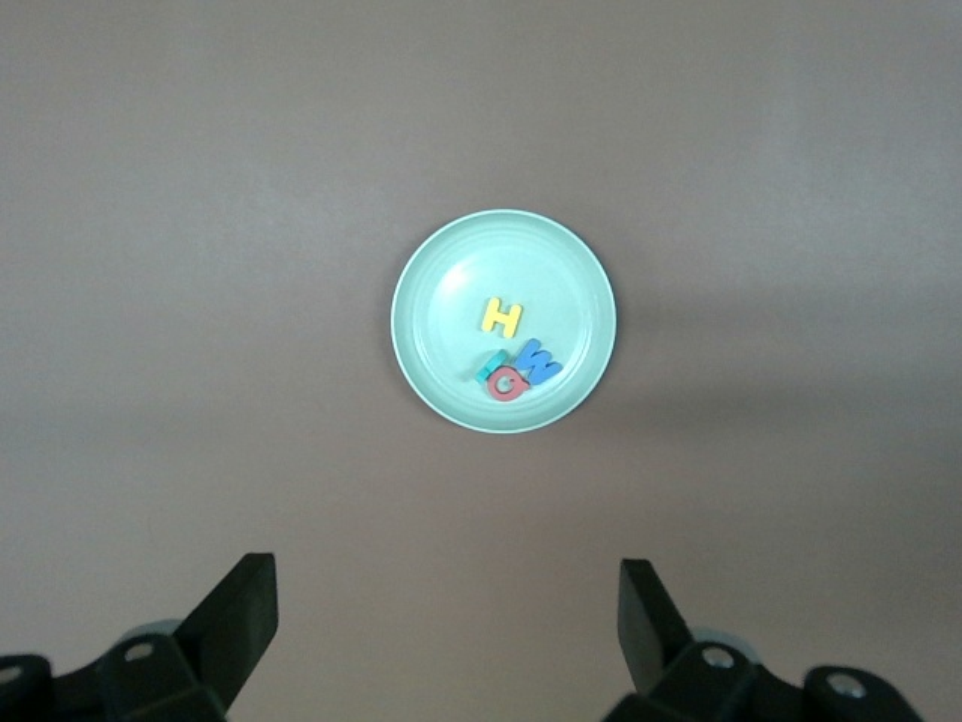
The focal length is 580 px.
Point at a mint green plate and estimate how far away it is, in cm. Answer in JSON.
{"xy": [519, 256], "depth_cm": 52.8}
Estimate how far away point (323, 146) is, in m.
0.52
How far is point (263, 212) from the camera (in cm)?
52.9
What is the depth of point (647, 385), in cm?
55.2
